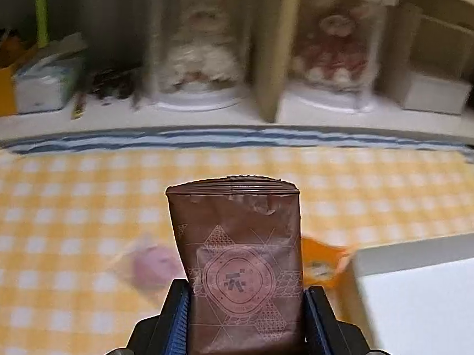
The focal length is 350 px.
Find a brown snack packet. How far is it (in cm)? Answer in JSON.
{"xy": [236, 228], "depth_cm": 12.8}
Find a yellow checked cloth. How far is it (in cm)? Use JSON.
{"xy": [22, 287], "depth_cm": 26.2}
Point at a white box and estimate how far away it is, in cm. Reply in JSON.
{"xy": [419, 91], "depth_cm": 56.1}
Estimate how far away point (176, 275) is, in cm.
29.5
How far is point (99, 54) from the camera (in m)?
0.596
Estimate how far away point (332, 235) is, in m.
0.361
